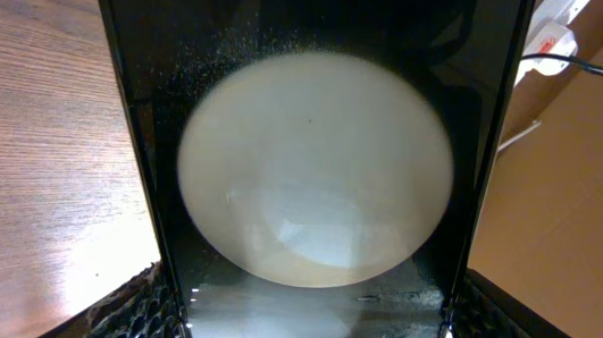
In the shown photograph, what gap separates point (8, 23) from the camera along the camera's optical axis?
0.507 feet

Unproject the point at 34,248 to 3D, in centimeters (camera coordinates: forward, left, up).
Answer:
(24.5, 17.0, -5.1)

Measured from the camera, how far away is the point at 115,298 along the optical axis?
0.246ft

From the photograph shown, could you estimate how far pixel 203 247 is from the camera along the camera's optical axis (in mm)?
86

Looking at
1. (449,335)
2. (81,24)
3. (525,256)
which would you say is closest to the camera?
(449,335)

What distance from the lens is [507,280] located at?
0.79m

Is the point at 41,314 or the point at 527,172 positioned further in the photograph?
the point at 527,172

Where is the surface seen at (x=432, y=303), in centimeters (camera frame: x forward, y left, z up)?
(9.3, -3.3, -3.4)

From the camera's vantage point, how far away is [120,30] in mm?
68

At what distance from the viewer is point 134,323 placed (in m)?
0.07

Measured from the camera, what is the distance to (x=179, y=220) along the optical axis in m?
0.08

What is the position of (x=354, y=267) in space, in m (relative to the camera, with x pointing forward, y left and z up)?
(0.088, -0.013, -0.023)

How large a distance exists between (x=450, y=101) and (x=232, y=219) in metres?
0.05

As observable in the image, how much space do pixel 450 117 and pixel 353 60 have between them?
2.3cm

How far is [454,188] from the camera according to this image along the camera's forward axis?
0.259ft

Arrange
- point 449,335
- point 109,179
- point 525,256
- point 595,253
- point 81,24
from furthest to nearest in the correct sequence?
point 525,256 > point 595,253 > point 109,179 > point 81,24 > point 449,335

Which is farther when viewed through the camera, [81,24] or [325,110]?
[81,24]

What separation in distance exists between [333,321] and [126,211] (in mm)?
216

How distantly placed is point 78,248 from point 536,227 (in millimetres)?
812

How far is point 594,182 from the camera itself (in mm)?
681

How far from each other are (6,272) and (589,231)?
867 millimetres

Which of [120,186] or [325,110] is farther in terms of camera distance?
[120,186]
